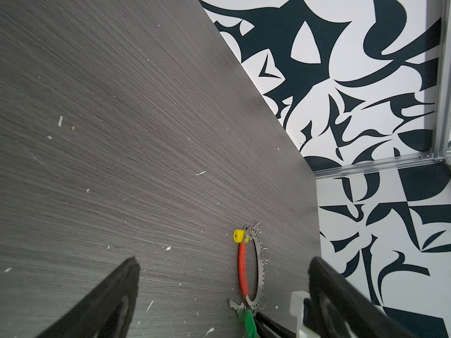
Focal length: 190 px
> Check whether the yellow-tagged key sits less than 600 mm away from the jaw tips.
Yes
